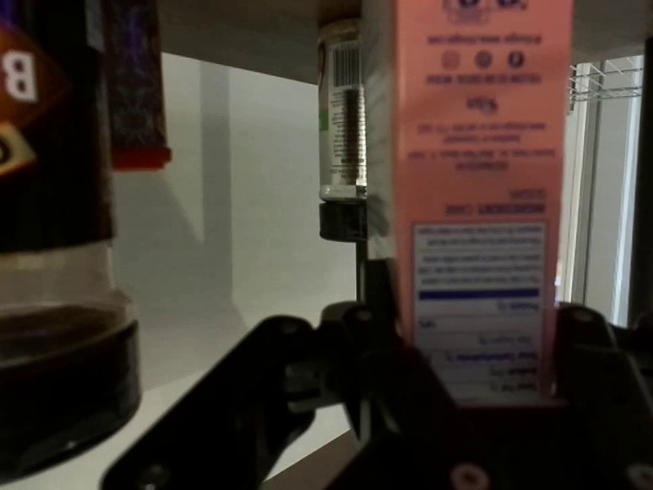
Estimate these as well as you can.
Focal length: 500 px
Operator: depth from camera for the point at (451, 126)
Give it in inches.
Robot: 4.3 inches
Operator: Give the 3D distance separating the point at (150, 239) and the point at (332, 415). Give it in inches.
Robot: 14.4 inches
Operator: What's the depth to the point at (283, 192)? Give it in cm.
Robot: 58.3 centimetres
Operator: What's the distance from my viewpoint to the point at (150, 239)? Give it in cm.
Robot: 45.4 centimetres
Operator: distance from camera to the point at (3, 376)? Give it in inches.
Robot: 3.5 inches
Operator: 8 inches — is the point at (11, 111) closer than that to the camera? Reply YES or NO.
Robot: YES
